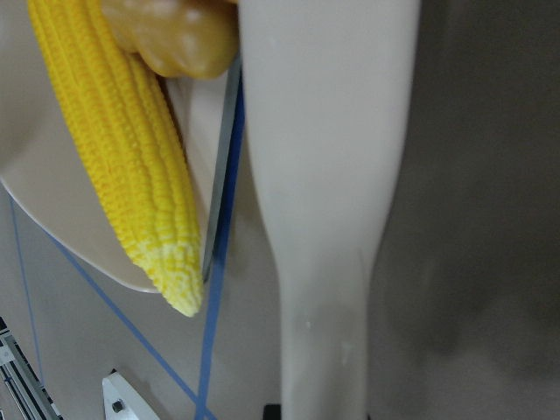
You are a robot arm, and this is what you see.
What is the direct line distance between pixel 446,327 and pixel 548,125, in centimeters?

Around 7.8 cm, point to point.

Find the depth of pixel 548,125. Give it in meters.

Close to 0.111 m.

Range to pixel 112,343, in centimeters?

The camera is 40.3 cm from pixel 112,343.

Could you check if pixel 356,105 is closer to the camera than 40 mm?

no

